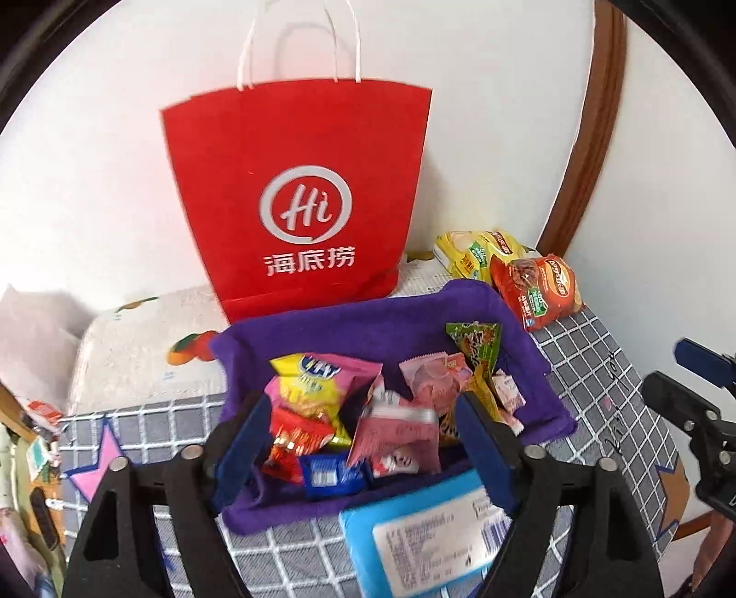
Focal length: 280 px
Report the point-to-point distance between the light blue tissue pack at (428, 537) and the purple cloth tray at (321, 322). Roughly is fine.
241 mm

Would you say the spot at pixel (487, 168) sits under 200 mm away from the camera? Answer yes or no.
no

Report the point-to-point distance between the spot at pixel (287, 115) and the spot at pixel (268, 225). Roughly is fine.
105 mm

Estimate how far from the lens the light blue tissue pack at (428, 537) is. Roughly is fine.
152 mm

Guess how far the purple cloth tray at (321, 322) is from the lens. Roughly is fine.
315 mm

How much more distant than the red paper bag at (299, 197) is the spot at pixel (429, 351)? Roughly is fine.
98 mm

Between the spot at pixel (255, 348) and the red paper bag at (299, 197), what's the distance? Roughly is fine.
166 mm

